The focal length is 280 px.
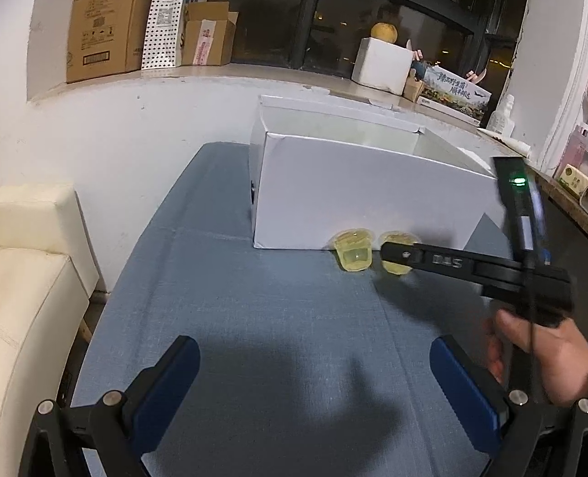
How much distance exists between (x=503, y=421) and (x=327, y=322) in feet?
0.591

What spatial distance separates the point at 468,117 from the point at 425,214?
2.761ft

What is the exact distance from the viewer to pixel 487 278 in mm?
151

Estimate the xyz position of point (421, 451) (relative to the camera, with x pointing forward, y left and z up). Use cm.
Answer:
(13.9, -8.7, -14.9)

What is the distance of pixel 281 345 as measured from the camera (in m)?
0.202

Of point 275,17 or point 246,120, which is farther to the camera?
point 275,17

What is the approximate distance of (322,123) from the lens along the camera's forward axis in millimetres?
410

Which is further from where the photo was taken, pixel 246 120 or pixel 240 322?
pixel 246 120

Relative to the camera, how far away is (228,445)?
135 mm

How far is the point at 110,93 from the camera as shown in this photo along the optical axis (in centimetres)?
44.9

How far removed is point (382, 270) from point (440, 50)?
1156mm

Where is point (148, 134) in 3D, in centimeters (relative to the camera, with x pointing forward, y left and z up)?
(52.3, 31.8, 22.8)

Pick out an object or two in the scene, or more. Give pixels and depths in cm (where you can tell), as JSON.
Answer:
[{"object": "blue table", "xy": [254, 351], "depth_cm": 19.4}, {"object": "cream sofa", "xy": [12, 306]}, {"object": "white box", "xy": [368, 196], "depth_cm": 26.3}]

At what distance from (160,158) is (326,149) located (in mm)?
478

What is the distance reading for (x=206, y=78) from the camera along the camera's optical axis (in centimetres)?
47.4

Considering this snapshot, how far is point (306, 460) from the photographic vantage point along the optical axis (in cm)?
13.3

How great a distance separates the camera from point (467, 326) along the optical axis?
239 mm

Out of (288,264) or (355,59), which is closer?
(288,264)
